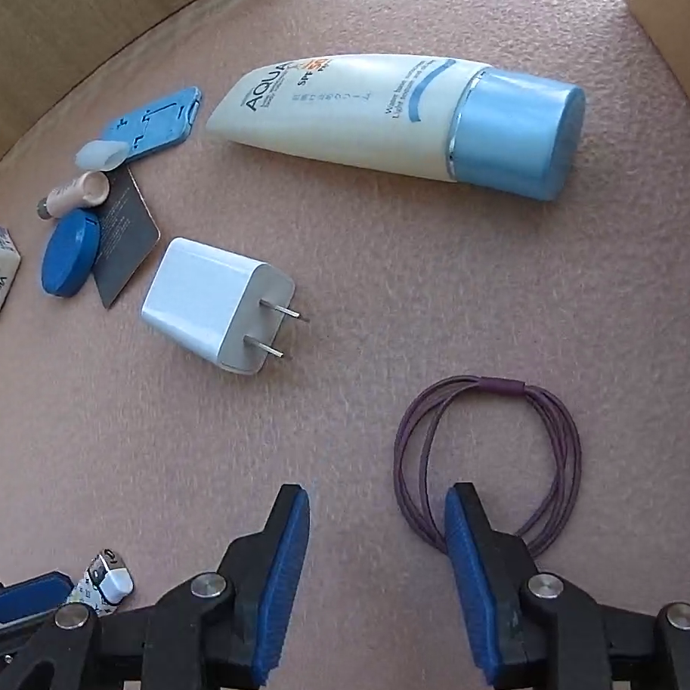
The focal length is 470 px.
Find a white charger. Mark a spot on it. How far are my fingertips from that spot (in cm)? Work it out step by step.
Where the fingertips would meet: at (378, 506), depth ≈ 12.9 cm
White charger: at (219, 301), depth ≈ 13.8 cm
Forward = object depth - fingertip depth = 13.8 - 12.9 = 0.9 cm
Right of the fingertips ≈ -4.9 cm
Down from the fingertips ≈ -6.0 cm
Straight-line distance = √(forward² + right² + down²) = √(0.9² + (-4.9)² + (-6.0)²) = 7.8 cm
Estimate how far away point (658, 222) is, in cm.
11.3
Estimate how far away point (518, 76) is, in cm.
10.8
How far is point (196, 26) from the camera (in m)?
0.223
